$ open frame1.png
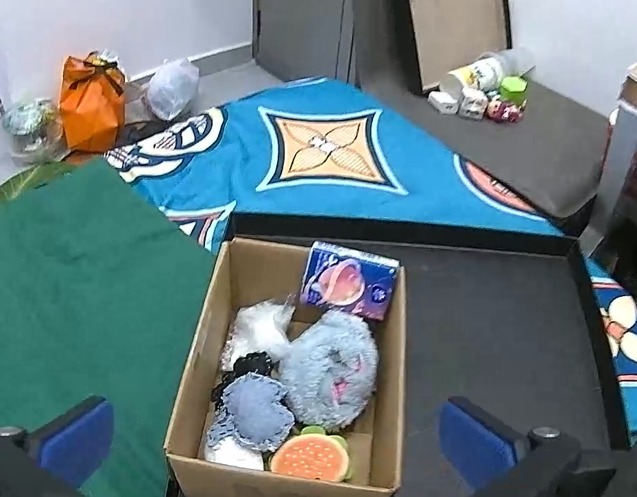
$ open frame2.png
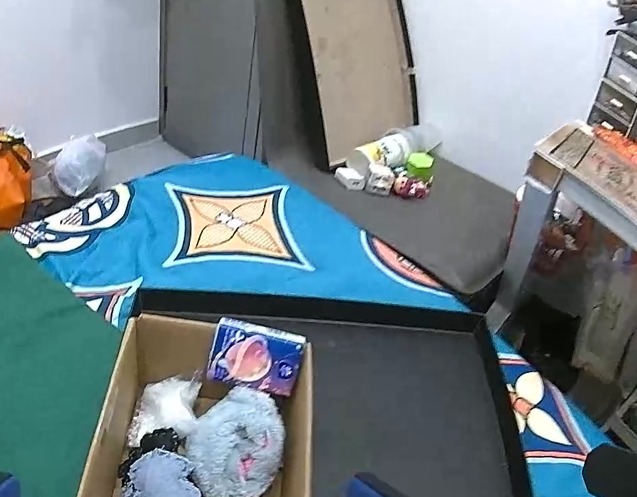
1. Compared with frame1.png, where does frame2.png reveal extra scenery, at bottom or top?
top
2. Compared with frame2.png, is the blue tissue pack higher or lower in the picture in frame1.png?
higher
